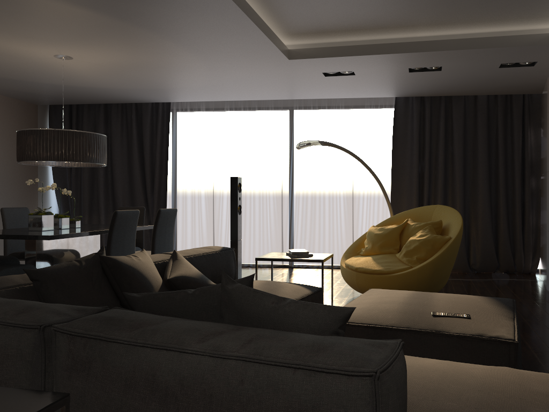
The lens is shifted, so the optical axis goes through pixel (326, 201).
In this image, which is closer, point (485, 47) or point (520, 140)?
point (485, 47)

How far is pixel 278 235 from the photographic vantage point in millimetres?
7319

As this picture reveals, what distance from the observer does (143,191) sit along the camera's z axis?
740cm

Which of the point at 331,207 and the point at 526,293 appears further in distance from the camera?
the point at 331,207

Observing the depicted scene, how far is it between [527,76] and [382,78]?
5.55 ft

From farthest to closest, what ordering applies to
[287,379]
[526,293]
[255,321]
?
[526,293] > [255,321] > [287,379]

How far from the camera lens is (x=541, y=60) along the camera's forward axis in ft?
16.0

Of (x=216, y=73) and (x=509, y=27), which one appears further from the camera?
(x=216, y=73)

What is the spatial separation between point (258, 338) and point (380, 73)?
4534 millimetres

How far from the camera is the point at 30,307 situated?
163 cm

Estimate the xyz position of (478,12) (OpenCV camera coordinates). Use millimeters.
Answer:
(1318, -1636, 4081)

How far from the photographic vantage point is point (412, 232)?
5.12m

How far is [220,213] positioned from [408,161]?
3.01 metres

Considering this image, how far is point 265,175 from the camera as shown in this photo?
7.35m

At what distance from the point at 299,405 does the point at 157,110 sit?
6989mm

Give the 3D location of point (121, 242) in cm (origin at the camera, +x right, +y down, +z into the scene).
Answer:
(-184, 37, 424)

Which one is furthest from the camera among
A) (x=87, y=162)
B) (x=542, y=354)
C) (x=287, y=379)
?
(x=87, y=162)

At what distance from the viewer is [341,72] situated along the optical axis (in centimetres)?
540

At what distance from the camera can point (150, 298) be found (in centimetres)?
169

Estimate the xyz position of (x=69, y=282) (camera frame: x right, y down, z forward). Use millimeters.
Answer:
(-1267, 400, 2325)

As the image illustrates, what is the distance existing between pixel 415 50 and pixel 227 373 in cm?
406

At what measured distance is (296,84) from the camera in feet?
19.4

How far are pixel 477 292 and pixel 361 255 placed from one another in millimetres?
1403
